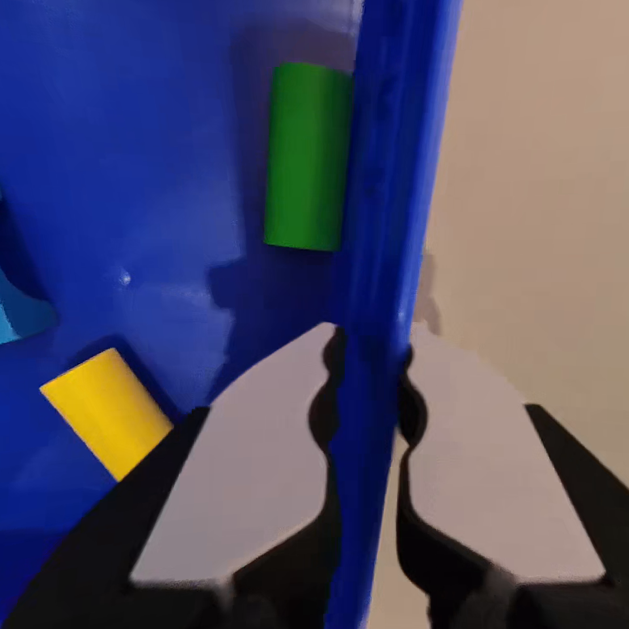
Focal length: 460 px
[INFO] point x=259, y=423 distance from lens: 9.2 cm.
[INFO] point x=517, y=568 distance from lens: 5.9 cm.
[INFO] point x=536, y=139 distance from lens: 19.7 cm.
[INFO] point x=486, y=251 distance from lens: 20.7 cm.
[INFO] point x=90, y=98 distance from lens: 19.6 cm.
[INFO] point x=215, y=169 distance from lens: 20.1 cm.
